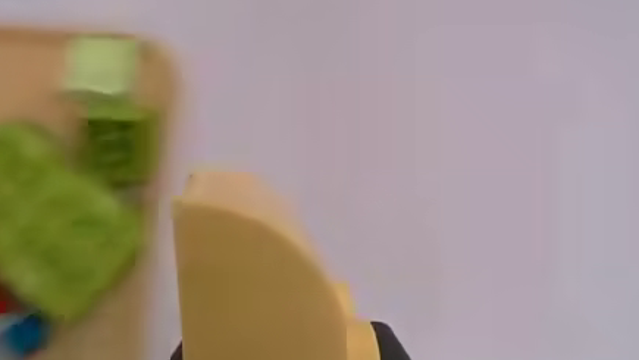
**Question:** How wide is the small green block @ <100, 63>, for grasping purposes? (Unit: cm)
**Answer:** The small green block @ <100, 63>: about 3.6 centimeters.

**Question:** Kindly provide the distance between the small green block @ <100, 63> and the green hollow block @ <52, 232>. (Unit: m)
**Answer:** Somewhere around 0.091 meters.

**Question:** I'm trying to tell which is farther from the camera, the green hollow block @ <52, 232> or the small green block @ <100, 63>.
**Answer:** The small green block is farther.

